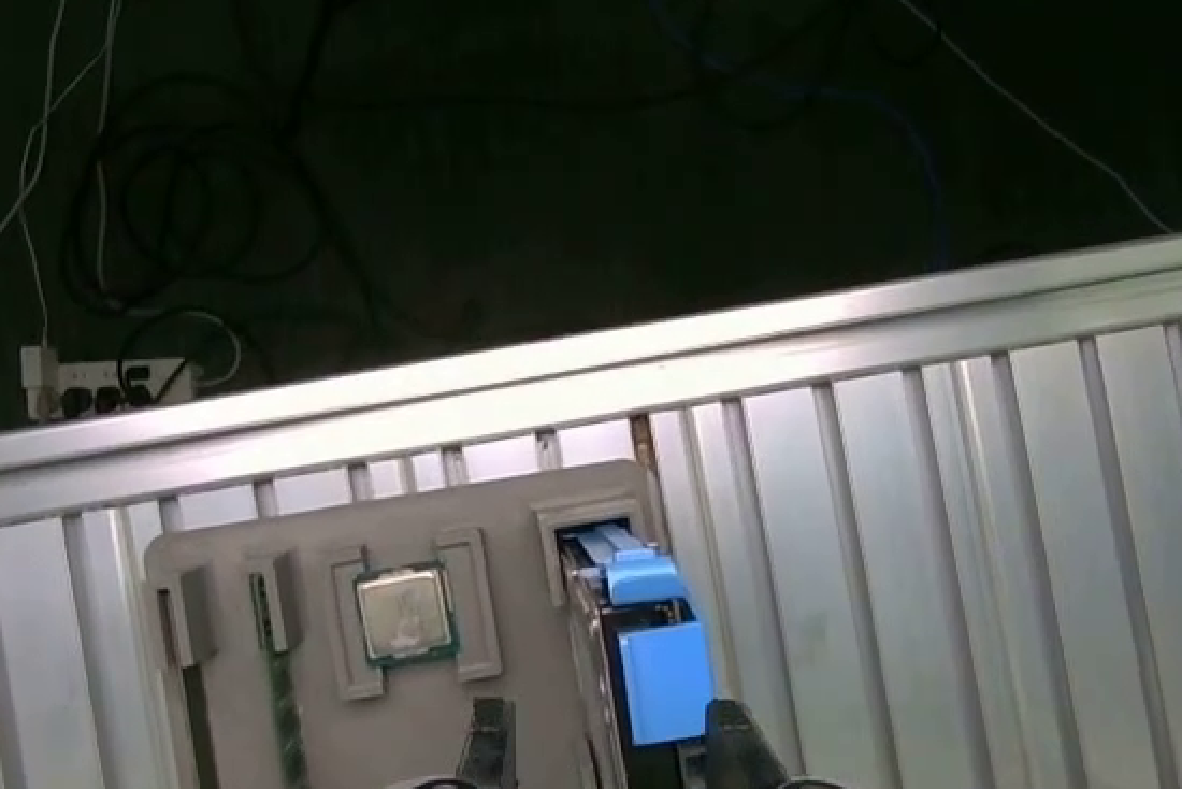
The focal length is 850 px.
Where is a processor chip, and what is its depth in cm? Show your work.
Pixel: (402, 605)
Opposite edges: (398, 570), (413, 659)
Apparent size = sqrt((413 - 398)^2 + (659 - 570)^2) = 90 px
Actual size: about 3.6 cm
Distance = focal length * actual size / apparent size = 850 * 3.6 / 90 = 34.0 cm
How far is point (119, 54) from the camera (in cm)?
118.0
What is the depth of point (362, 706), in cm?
34.2
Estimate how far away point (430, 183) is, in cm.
118.2
